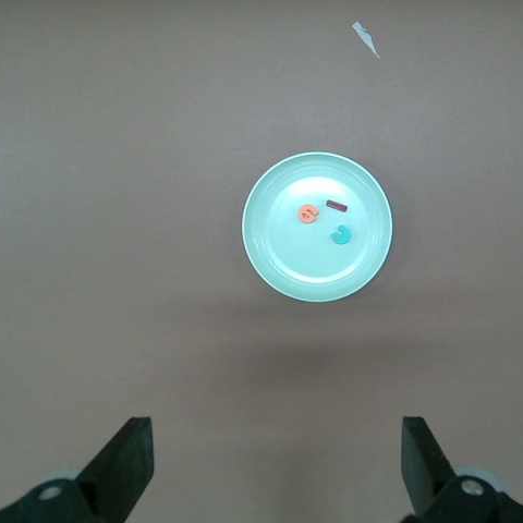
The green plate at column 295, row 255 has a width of 19.7 centimeters.
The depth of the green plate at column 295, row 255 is 58.1 centimeters.
